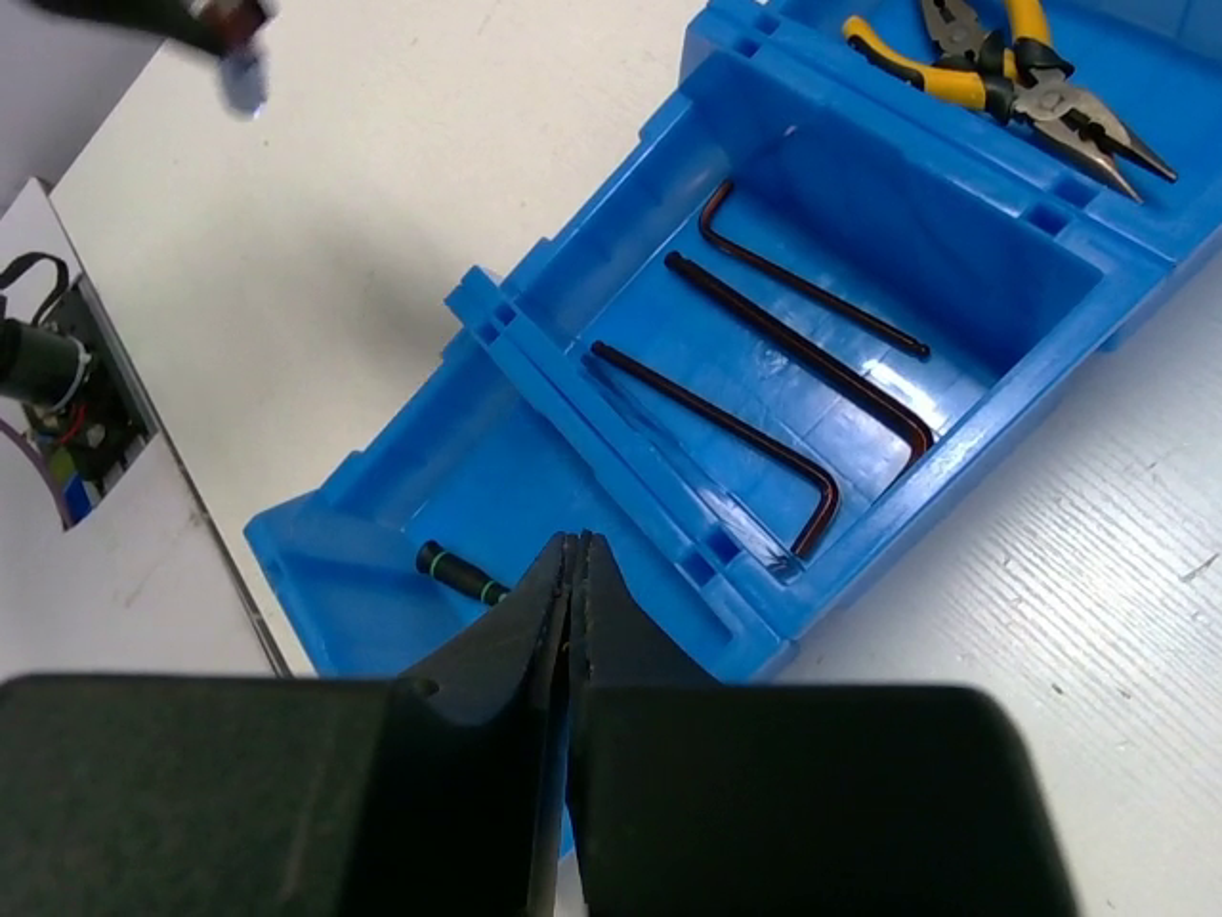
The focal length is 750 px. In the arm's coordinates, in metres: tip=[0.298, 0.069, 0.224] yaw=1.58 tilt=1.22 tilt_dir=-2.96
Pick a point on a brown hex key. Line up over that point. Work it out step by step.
Brown hex key: at (787, 457)
Going straight down, the gripper lands at: (725, 609)
Error right in the picture ≈ 0.003 m
Error up in the picture ≈ 0.080 m
Picture right, in the arm's axes = (cos(yaw), sin(yaw)) = (cos(1.58), sin(1.58)) = (-0.009, 1.000)
Picture up, in the arm's axes = (-sin(yaw), cos(yaw)) = (-1.000, -0.009)
Move = error right · picture right + error up · picture up = 0.003 · (-0.009, 1.000) + 0.080 · (-1.000, -0.009) = (-0.080, 0.002) m
Goal = tip + move = (0.298, 0.069) + (-0.080, 0.002) = (0.218, 0.071) m
Length of the move = √((-0.080)² + 0.002²) = 0.080 m
Lined up to begin with (within 0.02 m)? 0.080 ≥ 0.02, so no
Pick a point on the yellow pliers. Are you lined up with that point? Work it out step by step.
Yellow pliers: at (1020, 81)
Going straight down, the gripper lands at: (725, 609)
Error right in the picture ≈ 0.121 m
Error up in the picture ≈ 0.239 m
Picture right, in the arm's axes = (cos(yaw), sin(yaw)) = (cos(1.58), sin(1.58)) = (-0.009, 1.000)
Picture up, in the arm's axes = (-sin(yaw), cos(yaw)) = (-1.000, -0.009)
Move = error right · picture right + error up · picture up = 0.121 · (-0.009, 1.000) + 0.239 · (-1.000, -0.009) = (-0.240, 0.119) m
Goal = tip + move = (0.298, 0.069) + (-0.240, 0.119) = (0.058, 0.188) m
Length of the move = √((-0.240)² + 0.119²) = 0.268 m
Lined up (within 0.02 m)? 0.268 ≥ 0.02, so no
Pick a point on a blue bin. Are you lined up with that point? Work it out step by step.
Blue bin: at (898, 199)
Going straight down, the gripper lands at: (725, 609)
Error right in the picture ≈ 0.064 m
Error up in the picture ≈ 0.153 m
Picture right, in the arm's axes = (cos(yaw), sin(yaw)) = (cos(1.58), sin(1.58)) = (-0.009, 1.000)
Picture up, in the arm's axes = (-sin(yaw), cos(yaw)) = (-1.000, -0.009)
Move = error right · picture right + error up · picture up = 0.064 · (-0.009, 1.000) + 0.153 · (-1.000, -0.009) = (-0.154, 0.063) m
Goal = tip + move = (0.298, 0.069) + (-0.154, 0.063) = (0.144, 0.132) m
Length of the move = √((-0.154)² + 0.063²) = 0.166 m
Lined up (within 0.02 m)? 0.166 ≥ 0.02, so no
